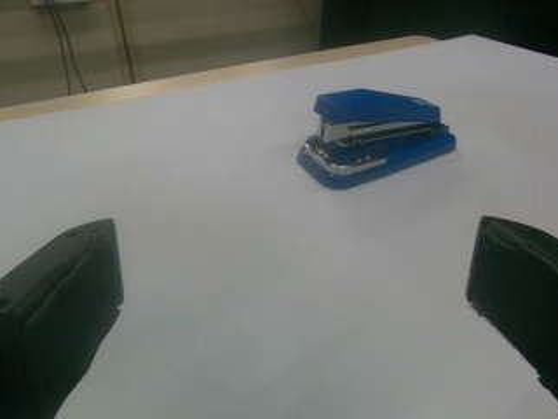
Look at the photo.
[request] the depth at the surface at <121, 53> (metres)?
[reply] Estimated at 1.354 m.
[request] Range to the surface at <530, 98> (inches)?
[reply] The depth is 16.7 in.
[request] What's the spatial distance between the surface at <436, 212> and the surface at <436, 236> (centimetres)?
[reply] Close to 2.6 cm.
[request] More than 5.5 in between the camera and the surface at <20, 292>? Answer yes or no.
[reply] no
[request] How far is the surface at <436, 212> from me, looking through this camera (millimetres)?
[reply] Roughly 266 mm.
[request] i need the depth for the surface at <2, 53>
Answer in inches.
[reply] Maybe 44.1 in.
